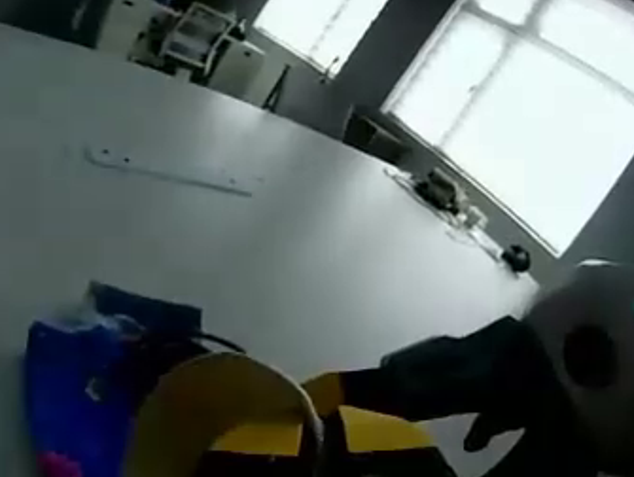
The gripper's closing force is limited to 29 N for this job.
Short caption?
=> Tilted view across a pale tabletop
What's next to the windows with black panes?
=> The panes are bright white, not black.
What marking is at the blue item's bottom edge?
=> A bright pink patch
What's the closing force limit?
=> The closing force limit is 29 N.
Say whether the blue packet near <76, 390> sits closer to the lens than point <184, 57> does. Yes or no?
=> Yes
